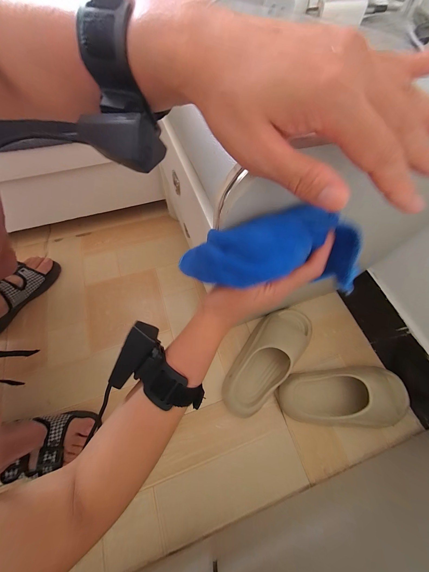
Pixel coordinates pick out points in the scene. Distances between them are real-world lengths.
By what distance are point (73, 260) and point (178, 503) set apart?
649mm

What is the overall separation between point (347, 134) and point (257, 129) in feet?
0.151

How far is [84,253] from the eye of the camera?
64.0cm

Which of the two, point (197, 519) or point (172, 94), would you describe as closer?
point (172, 94)

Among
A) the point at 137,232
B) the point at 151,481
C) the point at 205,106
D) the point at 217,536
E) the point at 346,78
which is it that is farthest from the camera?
the point at 137,232

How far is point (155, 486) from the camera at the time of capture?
40.6 cm

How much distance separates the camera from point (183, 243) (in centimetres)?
66.2

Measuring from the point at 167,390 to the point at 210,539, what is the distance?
1.188 feet

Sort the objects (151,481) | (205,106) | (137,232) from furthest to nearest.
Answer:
(137,232), (151,481), (205,106)

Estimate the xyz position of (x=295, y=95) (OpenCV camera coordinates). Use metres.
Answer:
(0.039, -0.093, 0.101)

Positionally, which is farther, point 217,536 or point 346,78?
point 217,536

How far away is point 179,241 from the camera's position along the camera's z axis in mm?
671

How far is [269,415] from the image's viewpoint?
468 mm

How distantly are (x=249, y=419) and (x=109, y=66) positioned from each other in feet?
1.868

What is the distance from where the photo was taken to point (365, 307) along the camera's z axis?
1.830 ft

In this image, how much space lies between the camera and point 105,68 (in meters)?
0.136

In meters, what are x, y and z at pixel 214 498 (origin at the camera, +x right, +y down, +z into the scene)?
(0.001, 0.396, 0.385)

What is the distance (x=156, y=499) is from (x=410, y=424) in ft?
1.864

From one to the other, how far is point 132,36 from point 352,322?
2.181ft

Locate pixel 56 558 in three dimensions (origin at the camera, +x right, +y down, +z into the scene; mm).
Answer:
(-116, 200, 152)

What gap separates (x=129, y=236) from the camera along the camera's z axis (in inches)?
26.66

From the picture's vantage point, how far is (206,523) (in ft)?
1.203

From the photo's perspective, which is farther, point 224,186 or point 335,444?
point 335,444
